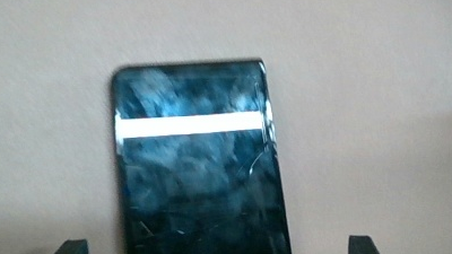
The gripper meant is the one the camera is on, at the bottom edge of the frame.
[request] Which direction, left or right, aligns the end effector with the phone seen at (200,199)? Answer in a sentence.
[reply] To bring the tool in line with the phone seen at (200,199), nudge it left.
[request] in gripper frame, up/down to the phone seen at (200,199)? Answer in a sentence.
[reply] In the gripper's frame, the phone seen at (200,199)'s up/down displacement from the approach line is 8 mm up.
